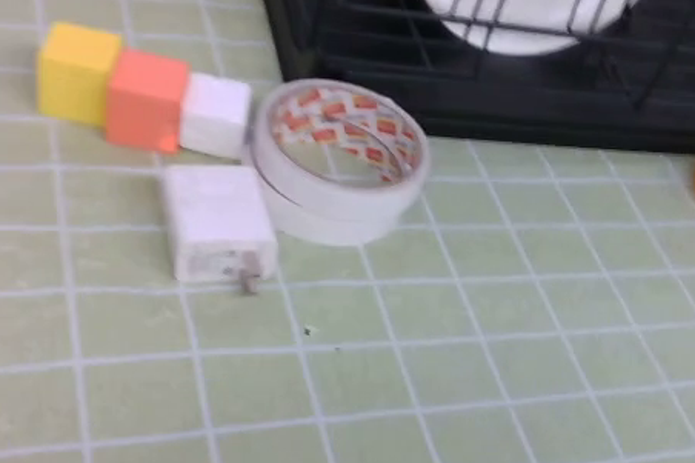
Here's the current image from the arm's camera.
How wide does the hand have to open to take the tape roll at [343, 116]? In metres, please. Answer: Roughly 0.092 metres.
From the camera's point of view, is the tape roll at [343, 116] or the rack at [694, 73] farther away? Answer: The rack.
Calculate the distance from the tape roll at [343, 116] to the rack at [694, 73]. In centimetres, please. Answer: Roughly 30.9 centimetres.
